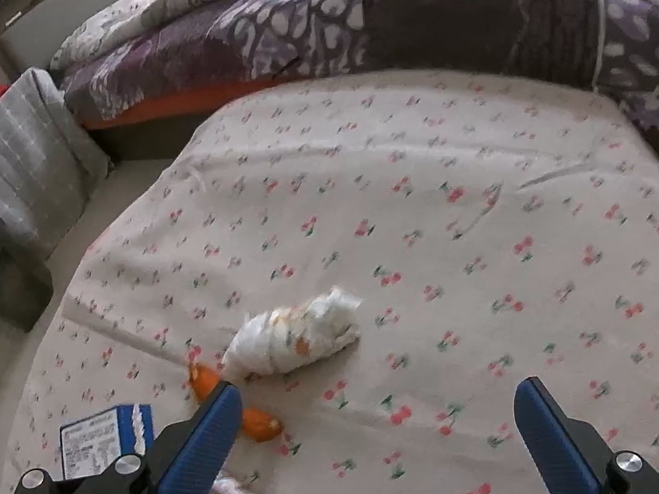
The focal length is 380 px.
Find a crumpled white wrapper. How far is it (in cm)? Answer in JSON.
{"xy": [297, 336], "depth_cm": 20.5}
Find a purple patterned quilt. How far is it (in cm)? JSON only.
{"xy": [479, 7], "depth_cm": 31.5}
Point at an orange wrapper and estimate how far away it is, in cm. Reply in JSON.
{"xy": [257, 419], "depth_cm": 19.3}
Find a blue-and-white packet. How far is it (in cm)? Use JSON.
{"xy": [100, 435], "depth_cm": 20.9}
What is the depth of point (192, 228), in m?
0.316
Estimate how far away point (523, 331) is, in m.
0.203
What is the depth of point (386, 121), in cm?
31.4
